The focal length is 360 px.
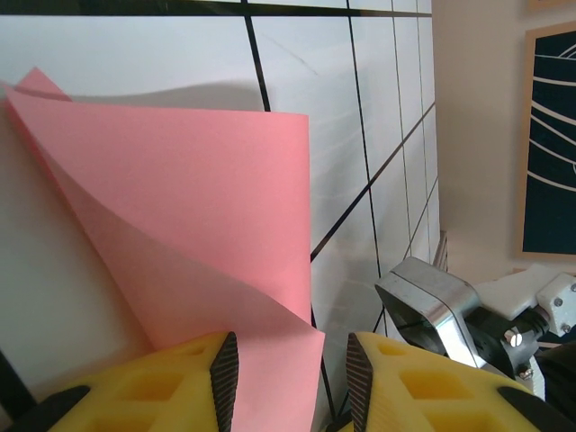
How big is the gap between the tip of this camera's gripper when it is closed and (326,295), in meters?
0.086

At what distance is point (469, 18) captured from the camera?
443 millimetres

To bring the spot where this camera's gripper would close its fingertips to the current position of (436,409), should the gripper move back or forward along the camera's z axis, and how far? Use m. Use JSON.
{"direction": "back", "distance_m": 0.036}

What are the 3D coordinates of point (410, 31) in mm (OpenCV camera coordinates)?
(115, -172, 326)

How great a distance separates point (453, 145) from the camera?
0.516 m

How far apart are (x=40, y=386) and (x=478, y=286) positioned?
146 mm

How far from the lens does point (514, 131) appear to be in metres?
0.479

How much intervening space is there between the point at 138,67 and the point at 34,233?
43 millimetres

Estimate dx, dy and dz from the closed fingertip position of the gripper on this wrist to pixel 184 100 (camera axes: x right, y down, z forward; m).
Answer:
(-0.028, -0.066, 0.001)

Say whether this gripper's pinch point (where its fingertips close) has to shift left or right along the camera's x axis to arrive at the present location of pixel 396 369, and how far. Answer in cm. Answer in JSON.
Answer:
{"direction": "right", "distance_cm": 2.0}

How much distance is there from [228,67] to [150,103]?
0.111 ft

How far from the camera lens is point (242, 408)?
115 millimetres

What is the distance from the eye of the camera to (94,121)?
7.1 cm

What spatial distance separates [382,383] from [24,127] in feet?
0.259

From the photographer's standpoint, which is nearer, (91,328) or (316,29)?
(91,328)

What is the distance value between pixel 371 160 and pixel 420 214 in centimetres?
18.8

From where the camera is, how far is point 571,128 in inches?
17.83

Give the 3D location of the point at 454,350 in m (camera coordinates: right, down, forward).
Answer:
(0.067, 0.052, 0.139)

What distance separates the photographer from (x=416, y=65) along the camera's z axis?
35.0cm

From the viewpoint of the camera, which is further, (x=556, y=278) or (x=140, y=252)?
(x=556, y=278)

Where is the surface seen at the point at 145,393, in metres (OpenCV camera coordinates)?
(-0.029, 0.036, 0.072)

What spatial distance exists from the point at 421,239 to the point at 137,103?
371mm

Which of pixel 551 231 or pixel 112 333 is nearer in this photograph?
pixel 112 333

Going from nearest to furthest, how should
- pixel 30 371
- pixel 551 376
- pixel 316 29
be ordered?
1. pixel 30 371
2. pixel 316 29
3. pixel 551 376

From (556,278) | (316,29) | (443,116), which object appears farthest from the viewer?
(443,116)

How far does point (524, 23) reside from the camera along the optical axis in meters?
0.427

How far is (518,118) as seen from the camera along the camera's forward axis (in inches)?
18.52
